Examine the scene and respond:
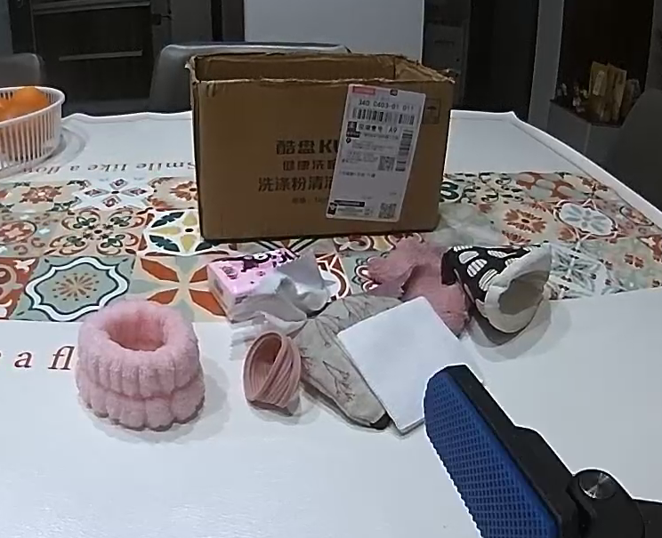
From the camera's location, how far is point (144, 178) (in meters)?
0.613

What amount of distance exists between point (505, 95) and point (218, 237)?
10.466ft

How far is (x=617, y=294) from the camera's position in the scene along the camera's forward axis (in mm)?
460

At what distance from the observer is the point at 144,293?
0.413 m

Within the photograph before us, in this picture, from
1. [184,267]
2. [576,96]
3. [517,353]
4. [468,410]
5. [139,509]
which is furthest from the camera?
[576,96]

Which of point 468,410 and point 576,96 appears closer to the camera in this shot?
point 468,410

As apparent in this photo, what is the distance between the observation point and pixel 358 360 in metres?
0.332

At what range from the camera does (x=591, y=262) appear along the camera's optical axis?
1.667 ft

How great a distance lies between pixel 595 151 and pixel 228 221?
94.68 inches

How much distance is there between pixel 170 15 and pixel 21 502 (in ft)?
5.866

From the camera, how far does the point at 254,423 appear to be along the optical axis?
31.5cm

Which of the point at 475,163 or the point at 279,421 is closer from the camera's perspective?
the point at 279,421

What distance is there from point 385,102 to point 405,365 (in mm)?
232

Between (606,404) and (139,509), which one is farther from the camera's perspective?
(606,404)

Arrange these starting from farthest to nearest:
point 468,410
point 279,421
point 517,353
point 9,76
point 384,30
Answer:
point 384,30, point 9,76, point 517,353, point 279,421, point 468,410

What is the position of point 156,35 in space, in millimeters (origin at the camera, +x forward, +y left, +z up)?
(1725, 591, 824)

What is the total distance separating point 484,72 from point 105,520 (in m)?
3.735

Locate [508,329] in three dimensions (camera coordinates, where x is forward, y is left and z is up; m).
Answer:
(0.391, -0.133, -0.046)

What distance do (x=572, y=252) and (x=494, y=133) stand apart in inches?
14.94

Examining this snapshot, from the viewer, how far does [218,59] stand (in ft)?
1.752

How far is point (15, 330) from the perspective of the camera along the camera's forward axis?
354 millimetres

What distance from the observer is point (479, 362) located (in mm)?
376

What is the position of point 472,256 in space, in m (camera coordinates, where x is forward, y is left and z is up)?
(0.410, -0.109, 0.008)
